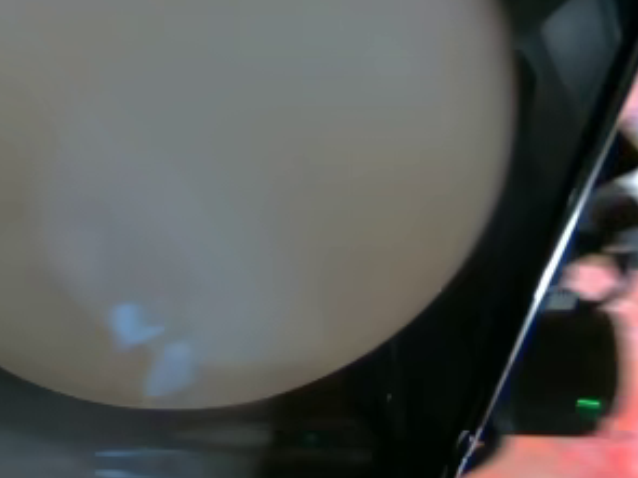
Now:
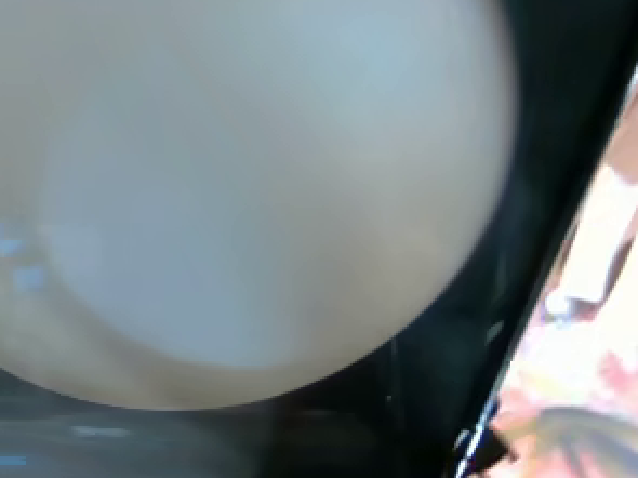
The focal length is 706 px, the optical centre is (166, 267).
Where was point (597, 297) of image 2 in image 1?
out of view
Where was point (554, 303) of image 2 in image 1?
out of view
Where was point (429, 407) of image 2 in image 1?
on the gripper
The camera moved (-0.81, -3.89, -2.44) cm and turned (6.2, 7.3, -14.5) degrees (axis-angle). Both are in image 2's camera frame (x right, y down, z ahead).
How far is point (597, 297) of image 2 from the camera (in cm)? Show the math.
Match in image 1: out of view, so can't triangulate
Estimated depth ≈ 89.6 cm
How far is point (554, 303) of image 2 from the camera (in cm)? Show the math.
Match in image 1: out of view, so can't triangulate
Estimated depth ≈ 91.9 cm
